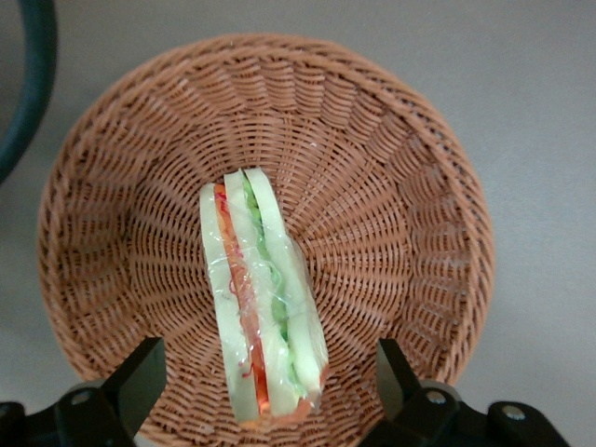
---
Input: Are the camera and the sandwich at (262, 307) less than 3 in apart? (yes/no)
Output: no
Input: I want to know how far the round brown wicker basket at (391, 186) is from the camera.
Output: 10.2 in.
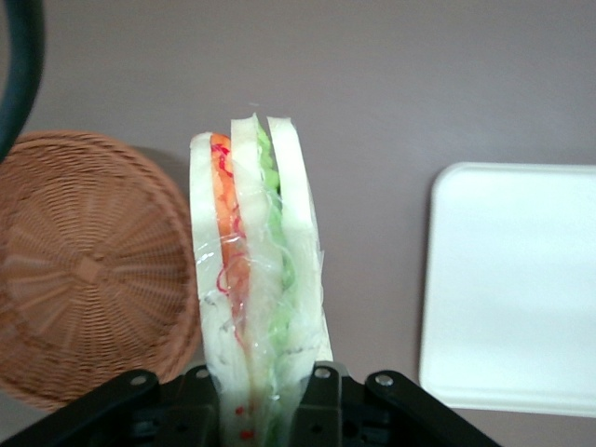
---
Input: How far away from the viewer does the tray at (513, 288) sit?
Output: Somewhere near 15.2 in.
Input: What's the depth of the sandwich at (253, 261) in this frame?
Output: Around 5.2 in.
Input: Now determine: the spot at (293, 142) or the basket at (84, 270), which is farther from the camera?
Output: The basket at (84, 270) sits farther back.
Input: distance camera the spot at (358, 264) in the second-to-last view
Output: About 10.4 in from the camera.
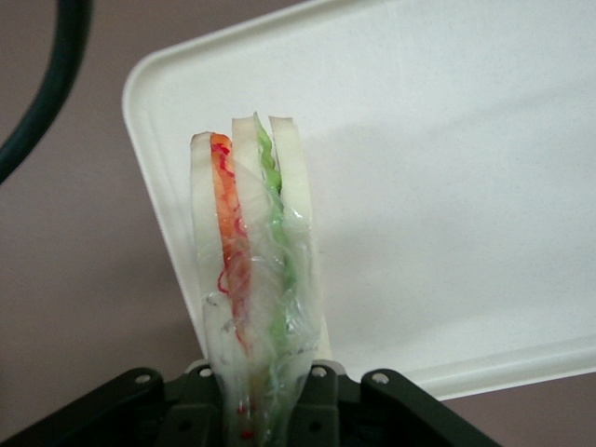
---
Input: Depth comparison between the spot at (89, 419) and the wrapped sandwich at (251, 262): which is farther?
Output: The wrapped sandwich at (251, 262) sits farther back.
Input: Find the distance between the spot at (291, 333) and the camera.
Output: The depth is 4.9 in.
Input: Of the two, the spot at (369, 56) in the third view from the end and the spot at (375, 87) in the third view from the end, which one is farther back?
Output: The more distant is the spot at (369, 56) in the third view from the end.
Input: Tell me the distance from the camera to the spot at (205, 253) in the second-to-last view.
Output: 5.3 in or so.
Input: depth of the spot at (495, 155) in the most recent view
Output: Roughly 8.9 in.
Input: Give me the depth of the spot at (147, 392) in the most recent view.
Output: Depth: 4.3 in.
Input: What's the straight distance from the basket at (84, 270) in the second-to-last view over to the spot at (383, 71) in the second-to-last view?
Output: roughly 15.3 in
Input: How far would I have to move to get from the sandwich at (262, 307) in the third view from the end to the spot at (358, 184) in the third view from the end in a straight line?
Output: I get 4.6 in.
